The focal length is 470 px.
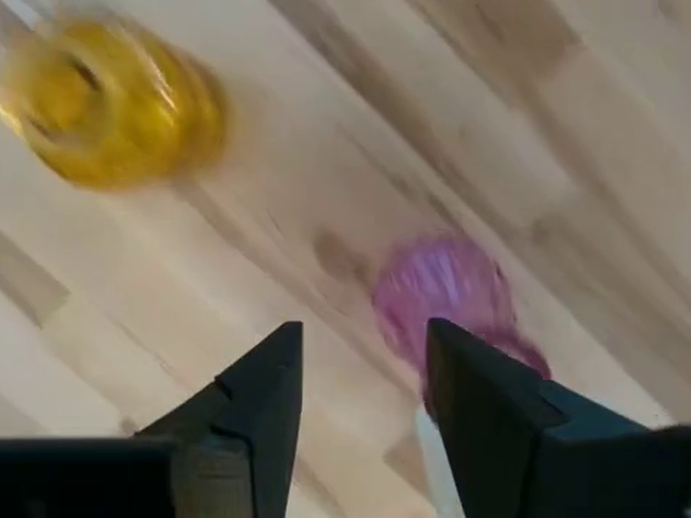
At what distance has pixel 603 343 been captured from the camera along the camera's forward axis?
0.25m

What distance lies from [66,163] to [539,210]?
0.21 meters

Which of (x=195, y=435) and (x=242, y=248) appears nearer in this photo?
(x=195, y=435)

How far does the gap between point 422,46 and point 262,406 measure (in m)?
0.20

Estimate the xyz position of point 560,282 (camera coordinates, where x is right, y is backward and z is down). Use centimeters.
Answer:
(11.0, -24.5, 1.2)

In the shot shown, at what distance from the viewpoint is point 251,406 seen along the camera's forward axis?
0.07 m

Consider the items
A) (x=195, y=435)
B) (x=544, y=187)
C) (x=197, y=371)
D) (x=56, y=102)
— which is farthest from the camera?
(x=197, y=371)

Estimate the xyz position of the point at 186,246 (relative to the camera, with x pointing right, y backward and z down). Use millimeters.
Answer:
(-84, -242, -6)

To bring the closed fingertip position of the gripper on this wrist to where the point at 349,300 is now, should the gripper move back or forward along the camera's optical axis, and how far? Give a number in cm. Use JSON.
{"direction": "forward", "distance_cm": 13.9}

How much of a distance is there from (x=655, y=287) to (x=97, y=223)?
0.29 metres

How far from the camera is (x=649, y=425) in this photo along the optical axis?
0.866 ft

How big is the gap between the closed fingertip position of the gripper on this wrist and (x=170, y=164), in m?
0.11

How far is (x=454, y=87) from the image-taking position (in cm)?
22.3

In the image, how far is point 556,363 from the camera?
25.6cm

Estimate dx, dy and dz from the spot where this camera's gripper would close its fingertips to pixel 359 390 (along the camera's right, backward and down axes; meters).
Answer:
(0.003, -0.151, 0.055)

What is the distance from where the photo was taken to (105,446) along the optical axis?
0.03m

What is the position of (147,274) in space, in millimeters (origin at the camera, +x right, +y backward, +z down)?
(-107, -246, 8)

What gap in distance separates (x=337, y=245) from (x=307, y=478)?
142 millimetres

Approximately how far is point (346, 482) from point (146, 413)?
12.4 centimetres

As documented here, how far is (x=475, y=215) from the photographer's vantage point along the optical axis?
237mm

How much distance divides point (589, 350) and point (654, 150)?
0.10 m

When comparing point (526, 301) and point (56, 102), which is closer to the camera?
point (56, 102)

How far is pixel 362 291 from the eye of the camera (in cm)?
24.7

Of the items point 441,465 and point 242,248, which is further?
point 441,465

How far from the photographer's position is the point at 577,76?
0.726 feet

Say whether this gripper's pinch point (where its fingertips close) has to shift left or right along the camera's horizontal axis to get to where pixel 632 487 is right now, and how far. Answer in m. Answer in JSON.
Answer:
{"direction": "right", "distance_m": 0.023}

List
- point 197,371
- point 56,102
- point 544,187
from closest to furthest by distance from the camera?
1. point 56,102
2. point 544,187
3. point 197,371
